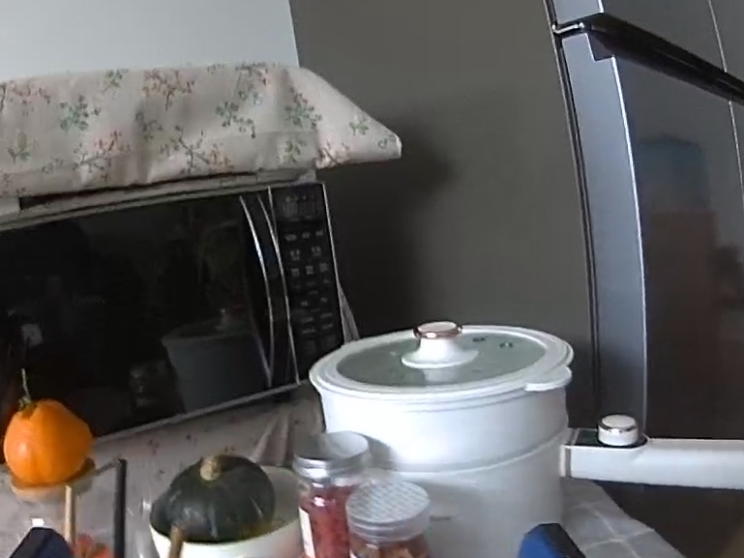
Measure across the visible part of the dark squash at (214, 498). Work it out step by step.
Real size ≈ 10.4 cm
Edges: (159, 498), (275, 498)
Apparent size = 275 - 159 = 116 px
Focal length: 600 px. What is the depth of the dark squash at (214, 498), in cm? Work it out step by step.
Depth = focal length * real size / apparent size = 600 * 10.4 / 116 = 53.8 cm
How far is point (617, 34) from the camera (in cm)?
52.5
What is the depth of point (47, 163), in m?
0.517
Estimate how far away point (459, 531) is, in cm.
44.6
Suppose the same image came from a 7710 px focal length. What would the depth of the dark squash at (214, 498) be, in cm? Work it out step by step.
Depth = focal length * real size / apparent size = 7710 * 10.4 / 116 = 691.2 cm
